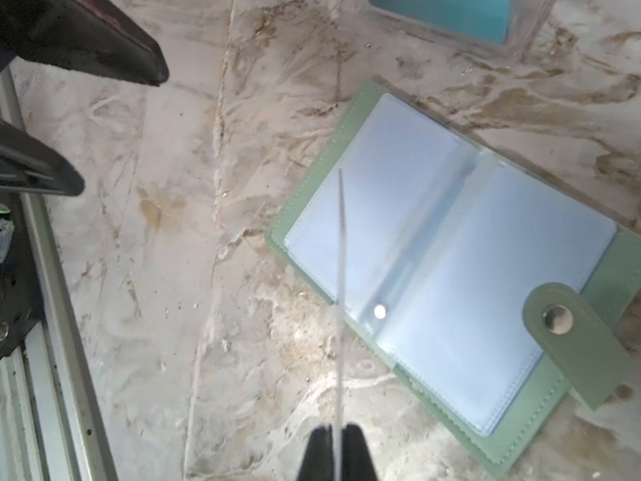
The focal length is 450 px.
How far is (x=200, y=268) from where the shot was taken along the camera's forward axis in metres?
0.293

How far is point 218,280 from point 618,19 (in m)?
0.245

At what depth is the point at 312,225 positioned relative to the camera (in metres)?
0.243

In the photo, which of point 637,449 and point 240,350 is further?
point 240,350

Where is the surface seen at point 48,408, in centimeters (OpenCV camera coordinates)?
(-19.6, 11.2, 34.7)

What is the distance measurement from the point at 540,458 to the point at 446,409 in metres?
0.038

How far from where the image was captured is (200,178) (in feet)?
1.016

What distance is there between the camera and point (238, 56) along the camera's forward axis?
31.2cm

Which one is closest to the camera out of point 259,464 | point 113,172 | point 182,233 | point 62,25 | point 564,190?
point 62,25

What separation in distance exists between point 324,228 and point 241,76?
0.133m

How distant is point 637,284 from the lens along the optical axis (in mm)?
166

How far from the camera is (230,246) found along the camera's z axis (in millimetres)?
283

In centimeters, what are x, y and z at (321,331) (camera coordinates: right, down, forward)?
(0.1, 4.3, 23.9)

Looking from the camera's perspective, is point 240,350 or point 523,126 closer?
point 523,126

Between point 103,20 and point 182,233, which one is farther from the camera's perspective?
point 182,233

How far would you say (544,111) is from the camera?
0.197 meters

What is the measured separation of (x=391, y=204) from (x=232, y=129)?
0.136m

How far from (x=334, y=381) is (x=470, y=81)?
0.510ft

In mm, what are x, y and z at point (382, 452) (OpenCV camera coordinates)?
(29, 89, 214)

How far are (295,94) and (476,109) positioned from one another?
0.115m

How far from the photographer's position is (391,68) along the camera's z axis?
0.800ft

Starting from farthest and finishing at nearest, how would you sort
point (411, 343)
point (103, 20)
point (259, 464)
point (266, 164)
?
1. point (266, 164)
2. point (259, 464)
3. point (411, 343)
4. point (103, 20)

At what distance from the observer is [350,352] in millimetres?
229
